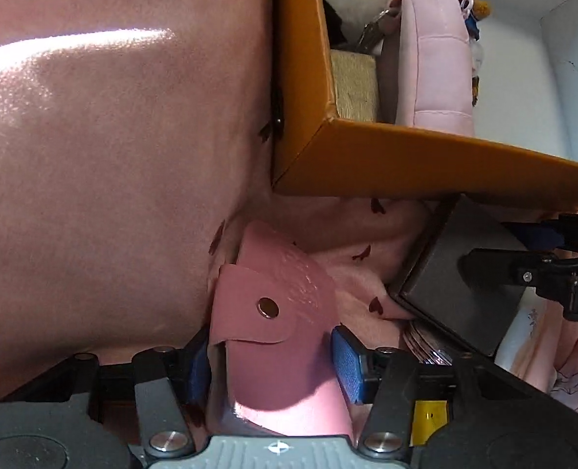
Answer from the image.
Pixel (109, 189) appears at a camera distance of 8.5 cm.
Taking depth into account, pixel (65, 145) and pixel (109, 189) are 1.8 cm apart.
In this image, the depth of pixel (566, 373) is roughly 21.9 cm.
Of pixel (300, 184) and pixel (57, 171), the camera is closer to pixel (57, 171).
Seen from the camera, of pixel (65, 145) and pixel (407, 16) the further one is pixel (407, 16).
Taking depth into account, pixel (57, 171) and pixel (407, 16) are 16.8 cm apart.
